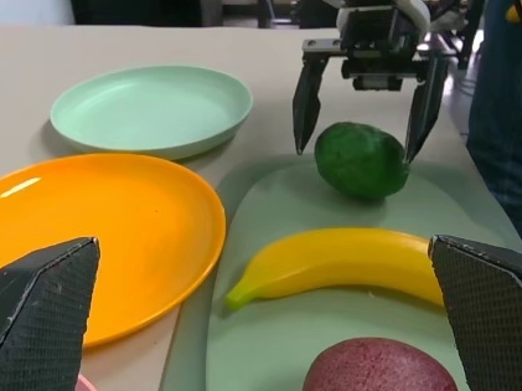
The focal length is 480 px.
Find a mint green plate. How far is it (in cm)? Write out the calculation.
Pixel: (169, 112)
Edges: (51, 112), (248, 112)
Apparent span = 248 - 51 = 197 px
True span ≈ 19.2 cm
Depth = focal length × true span / apparent span = 480 × 19.2 / 197 = 46.8 cm
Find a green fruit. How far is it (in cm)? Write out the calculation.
Pixel: (360, 159)
Edges: (315, 146), (407, 176)
Apparent span = √((407 - 315)² + (176 - 146)²) = 97 px
True span ≈ 6.9 cm
Depth = focal length × true span / apparent span = 480 × 6.9 / 97 = 34.1 cm
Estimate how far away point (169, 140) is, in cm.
44.1
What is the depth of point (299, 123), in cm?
37.6
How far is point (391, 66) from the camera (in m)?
0.338
